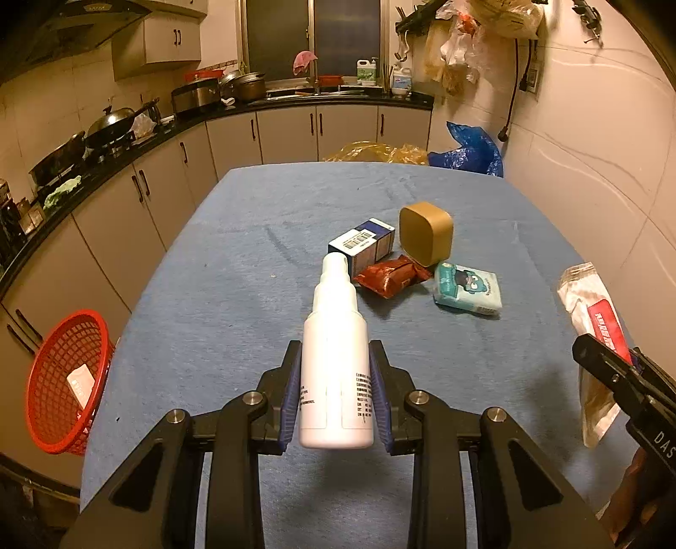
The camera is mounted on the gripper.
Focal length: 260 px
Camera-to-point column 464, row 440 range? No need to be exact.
6 cm
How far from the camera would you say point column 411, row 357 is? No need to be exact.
21 cm
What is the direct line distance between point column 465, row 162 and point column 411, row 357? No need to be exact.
77 cm
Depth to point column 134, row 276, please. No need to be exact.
86 cm
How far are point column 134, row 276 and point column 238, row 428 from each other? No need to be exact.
115 cm
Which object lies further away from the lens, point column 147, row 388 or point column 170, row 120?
point column 170, row 120
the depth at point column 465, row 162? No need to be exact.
72 cm
